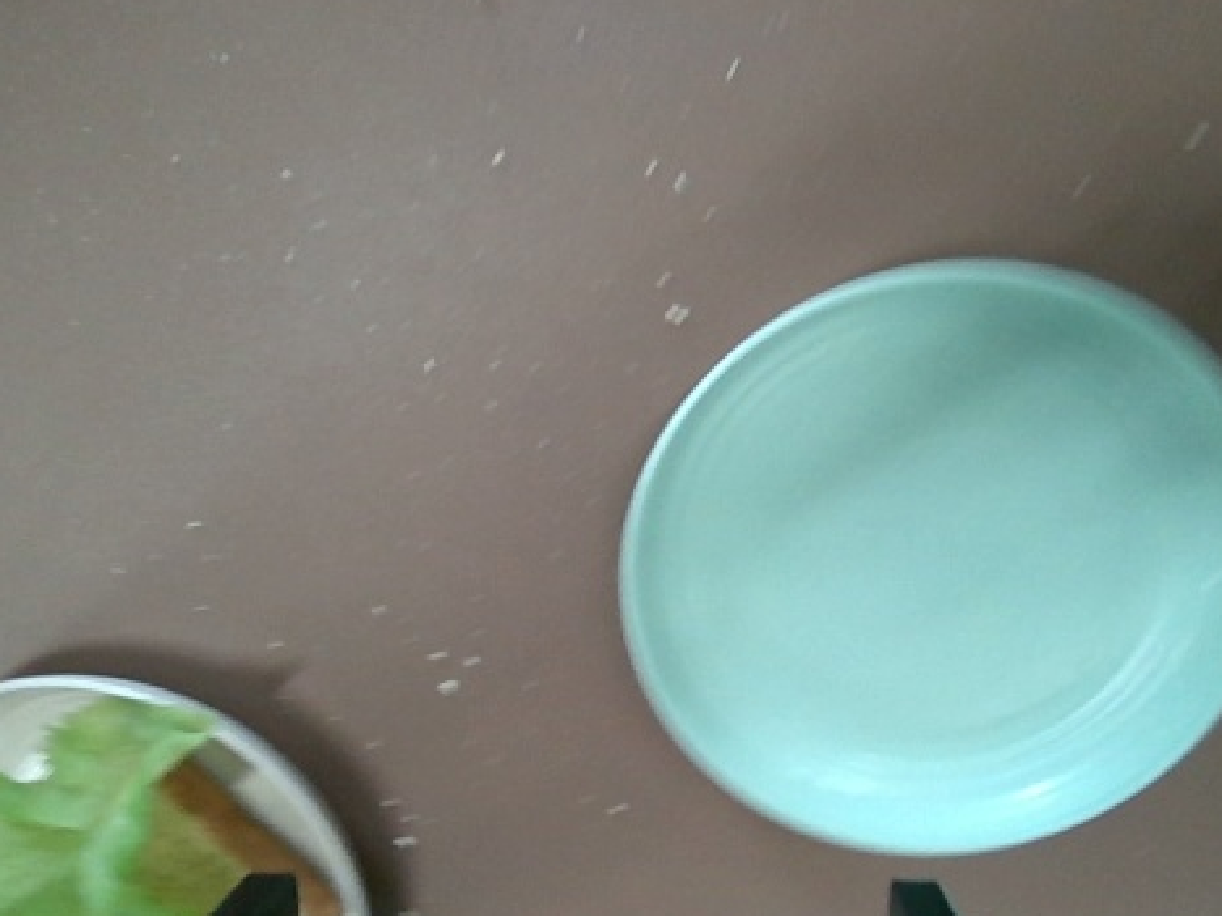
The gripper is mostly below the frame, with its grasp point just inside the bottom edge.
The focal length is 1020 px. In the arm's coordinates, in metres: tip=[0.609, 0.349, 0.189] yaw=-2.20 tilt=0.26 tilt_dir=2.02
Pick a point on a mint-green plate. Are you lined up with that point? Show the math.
Mint-green plate: pixel (953, 558)
Spot straight below the gripper: (700, 534)
Error right in the image ≈ 0.082 m
Error up in the image ≈ -0.008 m
Image right, in the arm's axes = (cos(yaw), sin(yaw)) = (cos(-2.20), sin(-2.20)) = (-0.589, -0.808)
Image up, in the arm's axes = (-sin(yaw), cos(yaw)) = (0.808, -0.589)
Move = error right × image right + error up × image up = 0.082 × (-0.589, -0.808) + (-0.008) × (0.808, -0.589) = (-0.055, -0.062) m
New position = tip + move = (0.609, 0.349) + (-0.055, -0.062) = (0.554, 0.287) m
Length of the move = √((-0.055)² + (-0.062)²) = 0.083 m
Lined up (within 0.02 m)? 0.083 ≥ 0.02, so no
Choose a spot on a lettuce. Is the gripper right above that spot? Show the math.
Lettuce: pixel (69, 878)
Spot straight below the gripper: (700, 534)
Error right in the image ≈ -0.250 m
Error up in the image ≈ -0.147 m
Image right, in the arm's axes = (cos(yaw), sin(yaw)) = (cos(-2.20), sin(-2.20)) = (-0.589, -0.808)
Image up, in the arm's axes = (-sin(yaw), cos(yaw)) = (0.808, -0.589)
Move = error right × image right + error up × image up = -0.250 × (-0.589, -0.808) + (-0.147) × (0.808, -0.589) = (0.028, 0.289) m
New position = tip + move = (0.609, 0.349) + (0.028, 0.289) = (0.637, 0.638) m
Length of the move = √(0.028² + 0.289²) = 0.290 m
Lined up (within 0.02 m)? 0.290 ≥ 0.02, so no
